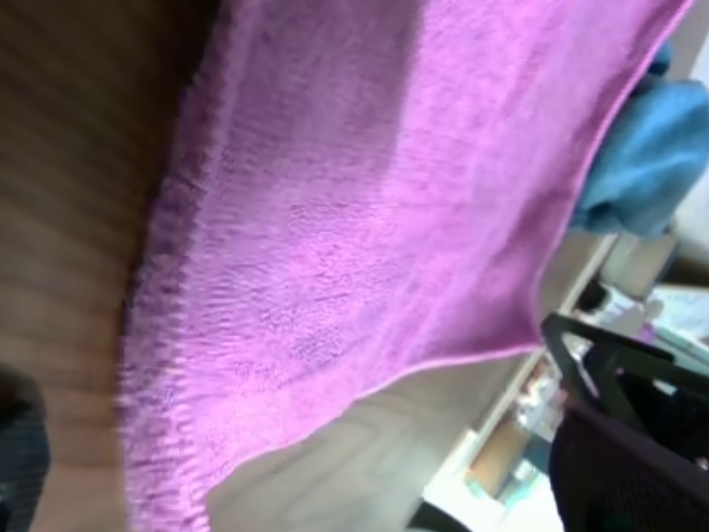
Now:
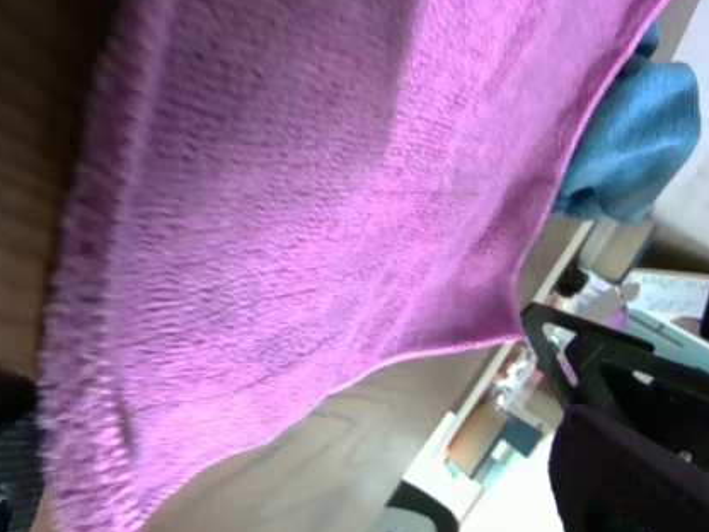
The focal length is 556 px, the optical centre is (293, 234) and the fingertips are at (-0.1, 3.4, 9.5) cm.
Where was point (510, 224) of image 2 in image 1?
[529, 236]
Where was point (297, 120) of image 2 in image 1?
[338, 140]
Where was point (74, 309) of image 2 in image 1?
[155, 299]
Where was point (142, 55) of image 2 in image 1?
[221, 87]
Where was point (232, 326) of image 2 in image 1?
[277, 324]
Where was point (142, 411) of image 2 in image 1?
[196, 400]
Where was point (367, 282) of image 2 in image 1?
[394, 289]
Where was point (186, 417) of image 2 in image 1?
[234, 409]
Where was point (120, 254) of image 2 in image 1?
[194, 254]
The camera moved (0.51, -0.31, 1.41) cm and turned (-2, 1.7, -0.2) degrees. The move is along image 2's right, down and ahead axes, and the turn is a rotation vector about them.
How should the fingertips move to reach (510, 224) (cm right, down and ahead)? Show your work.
In image 1: (529, 236)
Lens distortion: small
With the camera's turn undone = (529, 236) rotated by (2, -1.7, 0.2) degrees = (510, 217)
Disparity in y = 217 - 224 = -7 px, too small to triangulate
Estimated depth ≈ 28.7 cm
Right of the camera = (x - centre x) × depth / focal length = (510 - 293) × 28.7 / 556 = 11.2 cm
Down from the camera = (y - centre y) × depth / focal length = (224 - 234) × 28.7 / 556 = -0.5 cm
Offset = (right, down, depth) - fingertips = (11.2, -0.5, 28.7) - (-0.1, 3.4, 9.5) = (11.3, -3.9, 19.2) cm
Between the fingers? no
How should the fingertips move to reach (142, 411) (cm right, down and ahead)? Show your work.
In image 1: (196, 400)
Lens distortion: small
With the camera's turn undone = (196, 400) rotated by (2, -1.7, 0.2) degrees = (179, 380)
Disparity in x = 179 - 142 = 37 px
Pixels from centre = 179 - 293 = -114 px
Depth = (focal length × move right - pixels from centre × move ahead) / disparity = (556 × 0.51 - (-114) × 1.41) / 37 = (283.56 - (-160.74)) / 37 = 444.3 / 37 = 12.0 cm
Right of the camera = (x - centre x) × depth / focal length = (142 - 293) × 12.0 / 556 = -3.3 cm
Down from the camera = (y - centre y) × depth / focal length = (411 - 234) × 12.0 / 556 = 3.8 cm
Offset = (right, down, depth) - fingertips = (-3.3, 3.8, 12.0) - (-0.1, 3.4, 9.5) = (-3.2, 0.4, 2.5) cm
Between the fingers? no
